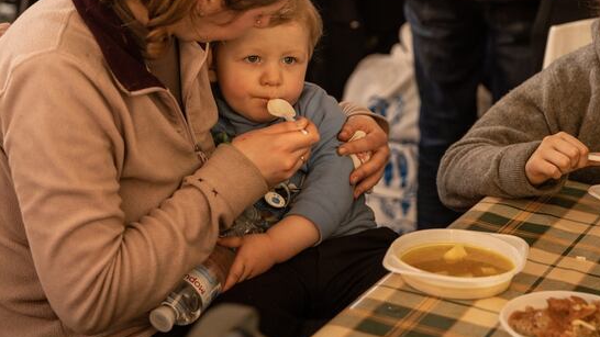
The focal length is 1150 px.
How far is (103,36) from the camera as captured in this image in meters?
1.56

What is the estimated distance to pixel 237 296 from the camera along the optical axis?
1.77m

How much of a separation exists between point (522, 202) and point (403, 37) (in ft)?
6.81

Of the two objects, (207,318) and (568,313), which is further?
(568,313)

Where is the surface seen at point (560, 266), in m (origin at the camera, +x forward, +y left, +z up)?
(1.56, -0.35, -0.13)

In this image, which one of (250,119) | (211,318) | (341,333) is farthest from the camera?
(250,119)

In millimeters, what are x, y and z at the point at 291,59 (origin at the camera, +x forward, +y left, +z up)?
(1976, 14, 188)

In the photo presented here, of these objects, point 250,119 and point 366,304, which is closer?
point 366,304

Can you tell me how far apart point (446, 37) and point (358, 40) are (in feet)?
2.67

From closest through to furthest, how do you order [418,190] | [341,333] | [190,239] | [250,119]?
1. [341,333]
2. [190,239]
3. [250,119]
4. [418,190]

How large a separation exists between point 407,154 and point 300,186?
167 cm

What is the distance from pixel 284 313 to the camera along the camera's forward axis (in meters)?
1.80

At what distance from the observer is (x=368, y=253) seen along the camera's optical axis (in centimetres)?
198

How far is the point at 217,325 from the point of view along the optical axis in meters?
0.90

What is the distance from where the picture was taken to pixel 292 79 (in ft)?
6.46

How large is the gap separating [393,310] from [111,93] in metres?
0.48

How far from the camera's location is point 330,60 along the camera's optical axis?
4.01m

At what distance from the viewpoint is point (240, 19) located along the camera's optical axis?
1.66 metres

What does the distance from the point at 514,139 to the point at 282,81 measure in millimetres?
426

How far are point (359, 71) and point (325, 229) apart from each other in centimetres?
187

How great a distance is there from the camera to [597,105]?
203cm

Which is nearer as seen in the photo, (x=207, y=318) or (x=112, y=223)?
(x=207, y=318)

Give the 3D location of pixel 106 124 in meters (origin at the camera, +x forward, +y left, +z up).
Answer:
(1.52, 0.26, 0.06)
